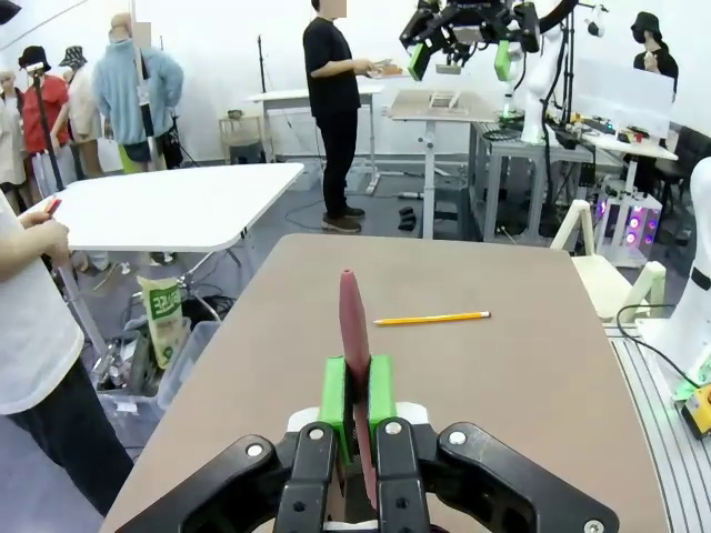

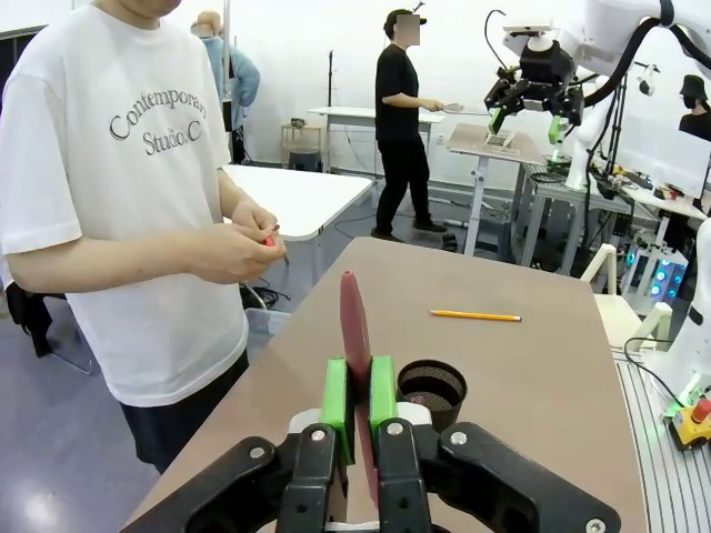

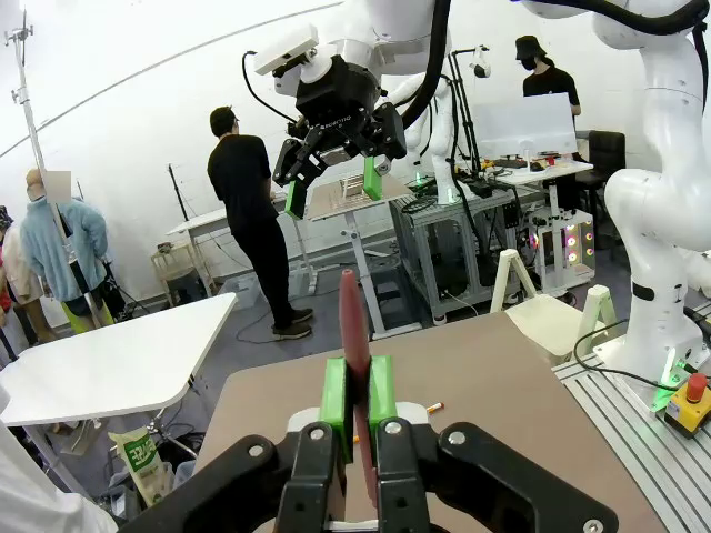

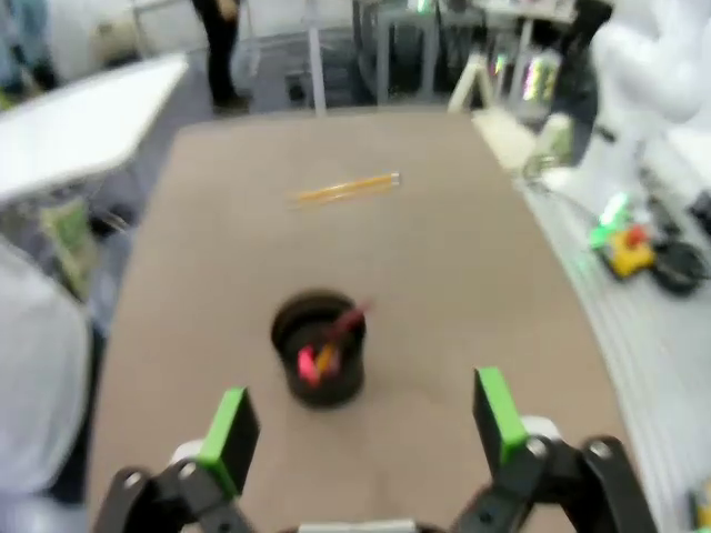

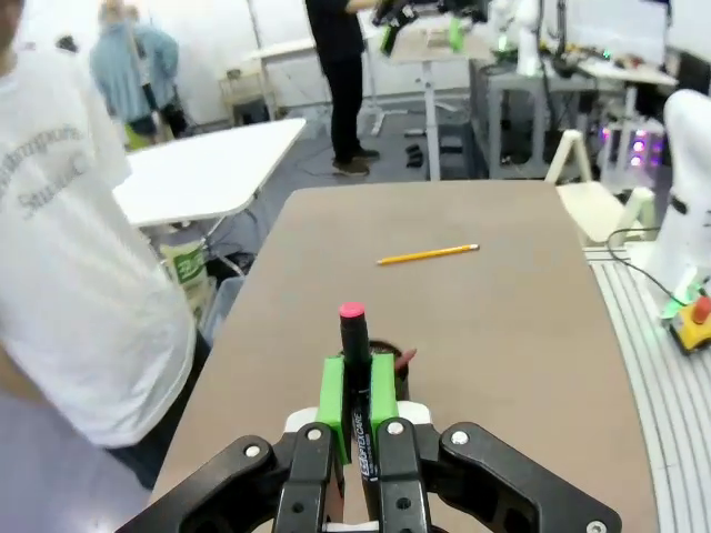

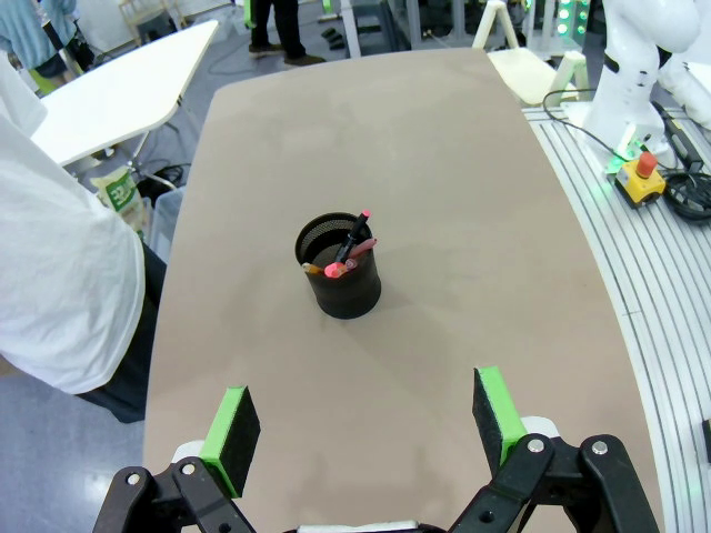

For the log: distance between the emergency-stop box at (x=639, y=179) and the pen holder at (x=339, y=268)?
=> Best guess: 0.6 m.
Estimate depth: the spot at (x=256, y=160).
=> Depth: 0.7 m.
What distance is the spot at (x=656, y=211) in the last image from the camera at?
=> About 0.6 m.
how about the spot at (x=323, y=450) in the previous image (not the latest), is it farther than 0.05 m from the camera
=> yes
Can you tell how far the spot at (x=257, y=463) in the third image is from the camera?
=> About 0.1 m from the camera.
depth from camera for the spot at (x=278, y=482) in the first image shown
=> The camera is 0.1 m from the spot at (x=278, y=482) in the first image shown.
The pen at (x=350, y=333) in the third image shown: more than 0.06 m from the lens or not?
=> yes
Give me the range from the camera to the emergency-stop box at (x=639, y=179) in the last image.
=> The emergency-stop box at (x=639, y=179) in the last image sits about 0.6 m away.
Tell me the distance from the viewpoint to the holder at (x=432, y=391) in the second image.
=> Somewhere near 0.5 m.
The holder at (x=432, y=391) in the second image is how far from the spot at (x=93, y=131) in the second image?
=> 0.5 m or so.
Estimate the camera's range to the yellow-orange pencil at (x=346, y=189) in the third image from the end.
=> That's 0.6 m.
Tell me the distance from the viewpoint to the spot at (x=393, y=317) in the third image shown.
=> That's 2.6 m.
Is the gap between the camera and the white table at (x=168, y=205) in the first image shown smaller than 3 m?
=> yes
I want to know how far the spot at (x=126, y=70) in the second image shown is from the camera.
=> 0.4 m.
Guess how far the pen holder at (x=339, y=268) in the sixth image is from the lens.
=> I'd say 0.4 m.
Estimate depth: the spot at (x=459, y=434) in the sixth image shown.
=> Estimated at 0.4 m.
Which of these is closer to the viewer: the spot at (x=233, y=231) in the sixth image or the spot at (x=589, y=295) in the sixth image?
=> The spot at (x=589, y=295) in the sixth image is closer to the camera.
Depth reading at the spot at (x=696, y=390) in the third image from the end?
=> That's 0.5 m.
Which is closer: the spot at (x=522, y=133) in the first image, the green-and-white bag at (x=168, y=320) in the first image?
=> The green-and-white bag at (x=168, y=320) in the first image, it seems.
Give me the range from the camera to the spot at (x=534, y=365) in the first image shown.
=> I'd estimate 0.5 m.
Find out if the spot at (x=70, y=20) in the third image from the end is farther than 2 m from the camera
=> yes
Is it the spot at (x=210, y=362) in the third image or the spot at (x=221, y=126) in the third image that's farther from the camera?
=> The spot at (x=210, y=362) in the third image is more distant.
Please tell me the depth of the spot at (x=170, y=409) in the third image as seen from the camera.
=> Its depth is about 2.3 m.
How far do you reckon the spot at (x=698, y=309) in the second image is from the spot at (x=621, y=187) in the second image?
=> That's roughly 1.9 m.
